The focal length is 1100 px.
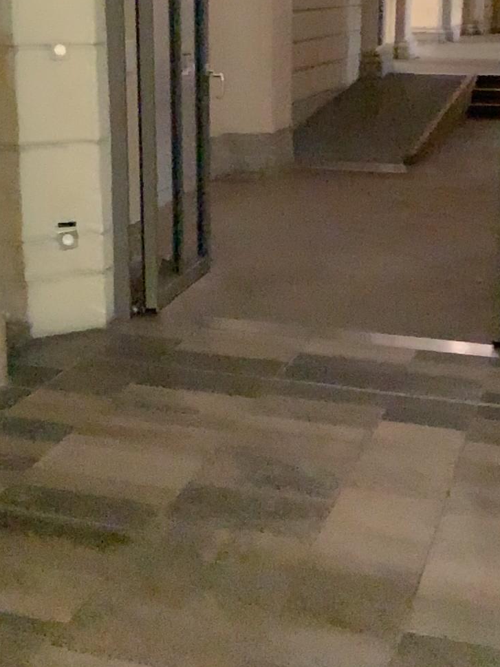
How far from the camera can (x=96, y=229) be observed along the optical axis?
180 inches

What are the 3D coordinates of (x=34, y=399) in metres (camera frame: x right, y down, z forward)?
(-0.78, 0.24, 4.02)

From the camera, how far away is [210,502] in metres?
3.26

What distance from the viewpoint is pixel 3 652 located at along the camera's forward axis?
255 cm

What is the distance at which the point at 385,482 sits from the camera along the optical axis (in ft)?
11.1

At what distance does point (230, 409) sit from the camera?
3924mm

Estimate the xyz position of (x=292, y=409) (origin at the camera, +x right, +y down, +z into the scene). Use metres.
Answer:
(0.15, 0.27, 3.93)

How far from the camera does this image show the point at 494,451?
3581 millimetres

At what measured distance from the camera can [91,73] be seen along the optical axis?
14.4 ft

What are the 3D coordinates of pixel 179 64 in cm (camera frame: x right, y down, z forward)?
(-32, -121, 485)

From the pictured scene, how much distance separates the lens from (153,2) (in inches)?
182

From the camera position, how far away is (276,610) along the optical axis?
2.71 meters
